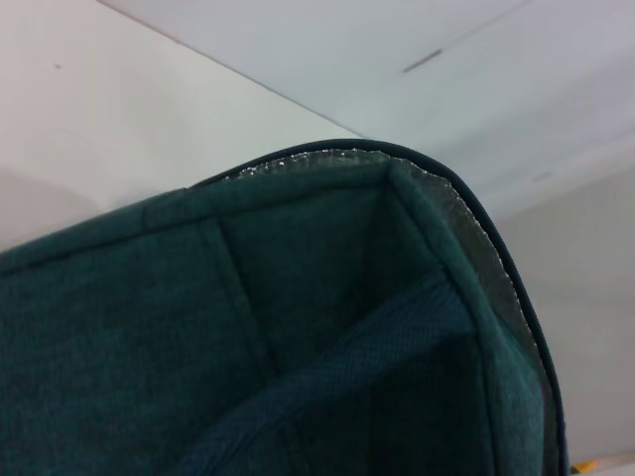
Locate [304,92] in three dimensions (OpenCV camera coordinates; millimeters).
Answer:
(-7, -142, 580)

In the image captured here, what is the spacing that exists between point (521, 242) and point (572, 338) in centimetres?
26.1

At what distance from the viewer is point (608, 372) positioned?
1.454 metres

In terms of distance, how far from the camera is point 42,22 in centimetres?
33.7

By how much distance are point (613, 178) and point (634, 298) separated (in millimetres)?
283

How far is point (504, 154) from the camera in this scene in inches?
38.79

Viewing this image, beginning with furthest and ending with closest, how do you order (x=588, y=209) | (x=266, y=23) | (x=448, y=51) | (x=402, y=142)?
1. (x=588, y=209)
2. (x=402, y=142)
3. (x=448, y=51)
4. (x=266, y=23)

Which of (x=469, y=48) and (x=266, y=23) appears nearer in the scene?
(x=266, y=23)

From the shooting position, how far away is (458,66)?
630 mm

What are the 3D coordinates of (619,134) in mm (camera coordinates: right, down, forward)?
(546, -189, 1082)

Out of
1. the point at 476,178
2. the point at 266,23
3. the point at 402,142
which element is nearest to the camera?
the point at 266,23

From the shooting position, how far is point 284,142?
1.809 ft

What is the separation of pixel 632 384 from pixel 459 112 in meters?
1.021

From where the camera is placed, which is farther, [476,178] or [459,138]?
[476,178]

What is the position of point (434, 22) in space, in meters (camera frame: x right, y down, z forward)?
(0.107, -0.191, 0.530)

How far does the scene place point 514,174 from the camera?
3.687 ft

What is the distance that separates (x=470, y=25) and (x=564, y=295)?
1.068 meters

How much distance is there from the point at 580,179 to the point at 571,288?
10.53 inches

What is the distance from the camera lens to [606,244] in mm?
1421

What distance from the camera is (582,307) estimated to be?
4.766 feet

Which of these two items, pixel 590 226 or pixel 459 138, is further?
pixel 590 226

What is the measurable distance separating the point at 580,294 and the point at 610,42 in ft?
2.932

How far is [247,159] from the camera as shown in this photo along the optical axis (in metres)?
0.481
